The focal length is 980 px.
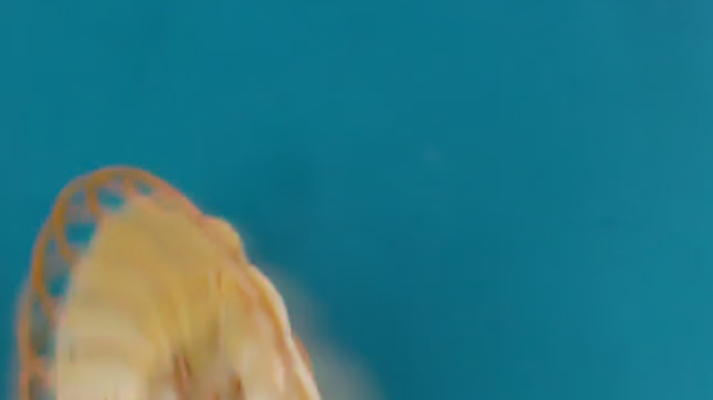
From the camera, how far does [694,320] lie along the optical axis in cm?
52.4

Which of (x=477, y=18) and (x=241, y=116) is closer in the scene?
(x=241, y=116)

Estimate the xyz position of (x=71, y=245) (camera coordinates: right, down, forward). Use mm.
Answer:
(-131, 21, 448)

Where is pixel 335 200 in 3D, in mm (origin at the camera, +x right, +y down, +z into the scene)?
(-10, 0, 483)

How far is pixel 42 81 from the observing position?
0.46 meters

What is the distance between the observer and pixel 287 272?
474 millimetres

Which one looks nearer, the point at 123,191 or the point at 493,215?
the point at 123,191

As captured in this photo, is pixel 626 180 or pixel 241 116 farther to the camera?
pixel 626 180

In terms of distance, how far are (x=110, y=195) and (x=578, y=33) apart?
0.25 meters

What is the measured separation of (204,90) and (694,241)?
26.7cm

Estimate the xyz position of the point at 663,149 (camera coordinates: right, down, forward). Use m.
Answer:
(0.161, -0.026, 0.529)

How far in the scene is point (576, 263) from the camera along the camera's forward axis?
1.676 feet

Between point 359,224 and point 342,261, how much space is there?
0.02 meters

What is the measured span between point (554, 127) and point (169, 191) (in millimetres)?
199

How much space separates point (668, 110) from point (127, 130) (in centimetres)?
28.0

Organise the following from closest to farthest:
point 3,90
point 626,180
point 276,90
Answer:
point 3,90 → point 276,90 → point 626,180

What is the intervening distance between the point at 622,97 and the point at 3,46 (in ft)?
1.01

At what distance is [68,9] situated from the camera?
1.513 feet

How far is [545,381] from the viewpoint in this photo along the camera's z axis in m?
0.50

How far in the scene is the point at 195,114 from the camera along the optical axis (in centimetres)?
47.0

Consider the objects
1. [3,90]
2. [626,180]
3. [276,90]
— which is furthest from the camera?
[626,180]

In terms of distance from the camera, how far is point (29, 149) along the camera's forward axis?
1.478 ft

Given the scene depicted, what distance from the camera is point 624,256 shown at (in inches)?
20.38
